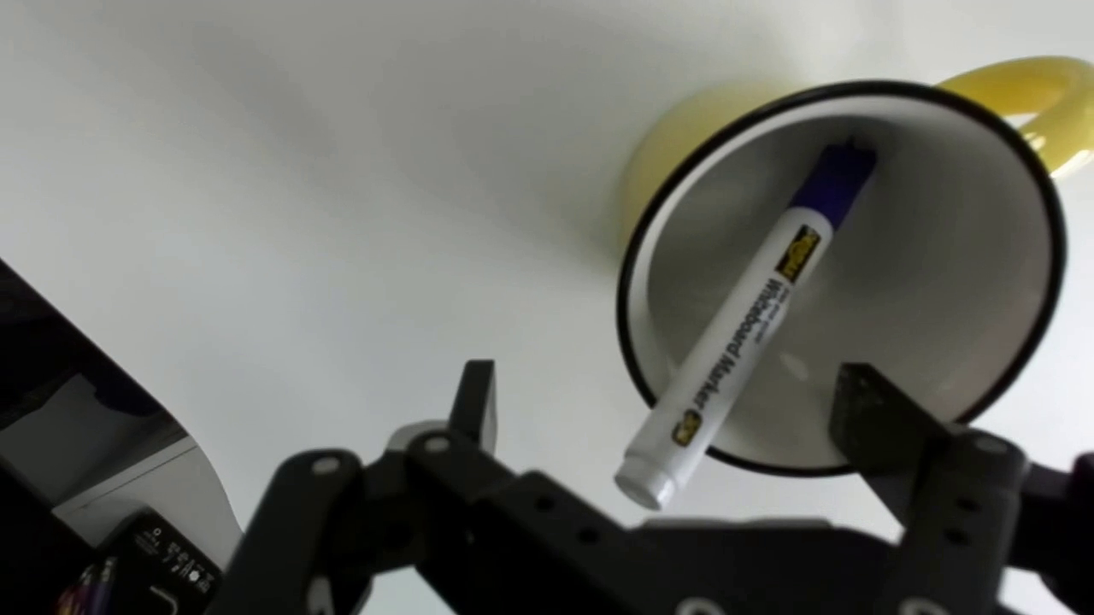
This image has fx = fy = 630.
Looking at this photo, is the mug at x=925, y=301 or the white marker at x=667, y=449 farther from where the picture was taken?
the mug
How wide is the white marker at x=667, y=449 from the gripper's point of view (centimetres)?
1.5 centimetres
